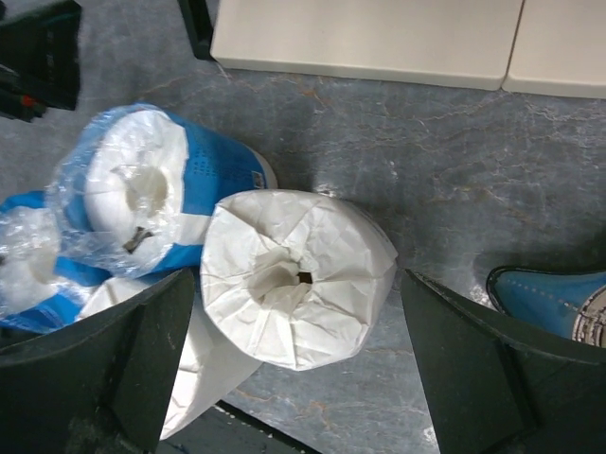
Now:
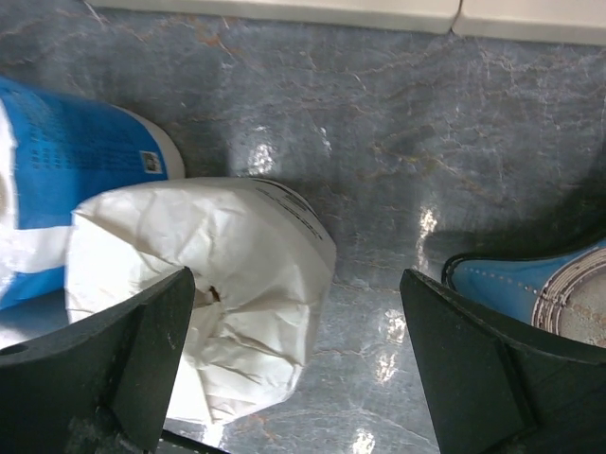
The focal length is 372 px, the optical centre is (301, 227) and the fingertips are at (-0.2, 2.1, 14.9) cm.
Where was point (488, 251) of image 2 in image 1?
[532, 270]
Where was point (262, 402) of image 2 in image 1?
[335, 353]
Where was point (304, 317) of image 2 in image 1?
[372, 288]
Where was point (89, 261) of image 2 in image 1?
[222, 239]
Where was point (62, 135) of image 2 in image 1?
[212, 154]
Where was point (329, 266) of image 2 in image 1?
[392, 261]
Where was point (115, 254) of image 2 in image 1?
[241, 235]
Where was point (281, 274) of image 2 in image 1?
[358, 255]
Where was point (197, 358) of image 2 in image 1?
[290, 315]
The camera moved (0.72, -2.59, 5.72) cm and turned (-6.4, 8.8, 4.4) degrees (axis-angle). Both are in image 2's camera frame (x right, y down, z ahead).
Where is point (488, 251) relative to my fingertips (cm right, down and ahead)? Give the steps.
Same point in image 1: (532, 270)
Lens distortion: small
With the camera's turn undone = (532, 270) rotated by (6.4, -8.8, -4.4) degrees = (459, 212)
Parallax in y = 212 - 251 = -39 px
Pixels from centre = 212 - 227 = -15 px
Depth = (focal length * move down - pixels from centre * move ahead) / parallax = (372 * (-2.59) - (-15) * 5.72) / (-39) = (-963.48 - (-85.8)) / (-39) = -877.68 / (-39) = 22.5 cm
Right of the camera = (x - centre x) * depth / focal length = (488 - 301) * 22.5 / 372 = 11.3 cm
Down from the camera = (y - centre y) * depth / focal length = (251 - 227) * 22.5 / 372 = 1.5 cm
From the fingertips = (right, down, depth) - fingertips = (11.3, 1.5, 22.5) - (-0.2, 2.1, 14.9) = (11.5, -0.6, 7.6) cm
Between the fingers? no
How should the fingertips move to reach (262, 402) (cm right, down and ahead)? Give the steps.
Same point in image 1: (335, 353)
Lens distortion: small
With the camera's turn undone = (335, 353) rotated by (6.4, -8.8, -4.4) degrees = (285, 307)
Parallax in y = 307 - 402 = -95 px
Pixels from centre = 307 - 227 = 80 px
Depth = (focal length * move down - pixels from centre * move ahead) / parallax = (372 * (-2.59) - 80 * 5.72) / (-95) = (-963.48 - 457.6) / (-95) = -1421.08 / (-95) = 15.0 cm
Right of the camera = (x - centre x) * depth / focal length = (262 - 301) * 15.0 / 372 = -1.6 cm
Down from the camera = (y - centre y) * depth / focal length = (402 - 227) * 15.0 / 372 = 7.1 cm
From the fingertips = (right, down, depth) - fingertips = (-1.6, 7.1, 15.0) - (-0.2, 2.1, 14.9) = (-1.4, 5.0, 0.1) cm
Between the fingers? no
